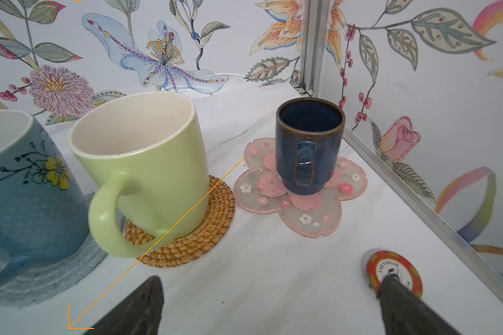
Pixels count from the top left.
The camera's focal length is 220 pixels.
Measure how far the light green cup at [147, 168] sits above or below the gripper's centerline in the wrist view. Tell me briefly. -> 2.5 cm up in the tool frame.
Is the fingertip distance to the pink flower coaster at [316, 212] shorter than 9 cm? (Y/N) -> N.
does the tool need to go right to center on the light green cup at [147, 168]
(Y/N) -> N.
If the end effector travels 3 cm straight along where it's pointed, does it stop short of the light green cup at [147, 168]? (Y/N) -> Y.
